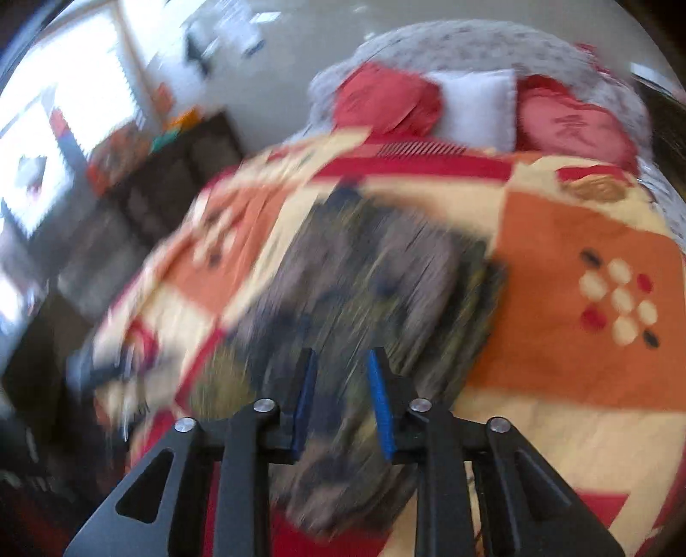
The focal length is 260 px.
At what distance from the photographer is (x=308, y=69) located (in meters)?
1.038

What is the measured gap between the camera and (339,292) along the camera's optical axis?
25.1 cm

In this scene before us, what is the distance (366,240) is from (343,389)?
155 mm

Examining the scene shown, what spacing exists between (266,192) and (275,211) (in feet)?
0.246

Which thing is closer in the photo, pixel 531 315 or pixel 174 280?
pixel 531 315

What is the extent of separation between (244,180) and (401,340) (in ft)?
1.676

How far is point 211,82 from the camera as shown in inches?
50.81

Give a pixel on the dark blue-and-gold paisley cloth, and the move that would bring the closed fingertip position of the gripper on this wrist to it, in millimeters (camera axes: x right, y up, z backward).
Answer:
(386, 295), offset (35, 30, -93)

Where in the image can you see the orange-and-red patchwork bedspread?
(570, 342)

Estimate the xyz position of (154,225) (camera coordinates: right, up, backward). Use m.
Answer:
(-1.698, 0.563, -1.872)

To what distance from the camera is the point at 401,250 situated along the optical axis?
0.781 feet

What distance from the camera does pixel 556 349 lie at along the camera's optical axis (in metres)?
0.174

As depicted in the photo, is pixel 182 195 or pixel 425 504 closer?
pixel 425 504

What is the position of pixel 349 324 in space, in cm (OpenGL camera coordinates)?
(0.5, -3.1, -22.2)

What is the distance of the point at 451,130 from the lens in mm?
567

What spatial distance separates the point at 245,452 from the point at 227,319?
298mm

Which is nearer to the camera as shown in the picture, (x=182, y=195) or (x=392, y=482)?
(x=392, y=482)

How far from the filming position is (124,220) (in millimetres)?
1655

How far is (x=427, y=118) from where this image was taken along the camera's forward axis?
55.6 cm
